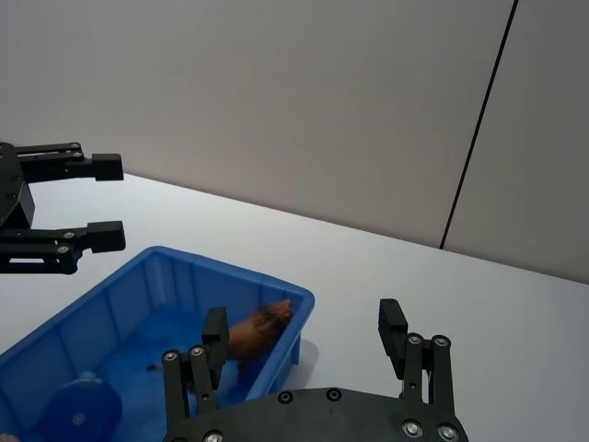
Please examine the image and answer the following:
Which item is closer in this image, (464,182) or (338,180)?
(464,182)

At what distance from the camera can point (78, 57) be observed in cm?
60.8

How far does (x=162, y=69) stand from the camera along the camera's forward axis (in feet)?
1.834

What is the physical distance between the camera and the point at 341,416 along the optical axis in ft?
0.347

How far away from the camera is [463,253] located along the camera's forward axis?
1.674 feet

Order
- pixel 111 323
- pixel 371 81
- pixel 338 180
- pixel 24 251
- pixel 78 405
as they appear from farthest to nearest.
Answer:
1. pixel 338 180
2. pixel 371 81
3. pixel 111 323
4. pixel 78 405
5. pixel 24 251

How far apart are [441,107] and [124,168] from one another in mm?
558

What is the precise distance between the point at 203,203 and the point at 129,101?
8.56 inches

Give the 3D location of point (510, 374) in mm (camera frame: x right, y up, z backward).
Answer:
(202, -142, -334)

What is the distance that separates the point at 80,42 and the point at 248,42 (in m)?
0.311

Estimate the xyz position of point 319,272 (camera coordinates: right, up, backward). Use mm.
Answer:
(33, -64, -455)

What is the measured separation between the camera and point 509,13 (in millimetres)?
376

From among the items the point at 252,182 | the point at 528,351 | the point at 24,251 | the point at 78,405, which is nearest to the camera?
the point at 24,251

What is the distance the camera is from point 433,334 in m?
0.373

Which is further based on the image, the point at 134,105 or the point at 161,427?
the point at 134,105

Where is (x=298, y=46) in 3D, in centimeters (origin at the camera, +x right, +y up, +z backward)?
(0.7, 22.8, -47.0)

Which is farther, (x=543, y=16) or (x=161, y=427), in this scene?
(x=543, y=16)

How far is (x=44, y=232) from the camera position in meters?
0.188

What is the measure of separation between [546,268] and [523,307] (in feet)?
0.323

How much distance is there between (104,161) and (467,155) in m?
0.408

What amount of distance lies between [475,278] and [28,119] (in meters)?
0.859

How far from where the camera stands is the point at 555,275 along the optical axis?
0.474 meters

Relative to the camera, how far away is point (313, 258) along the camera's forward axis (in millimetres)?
480
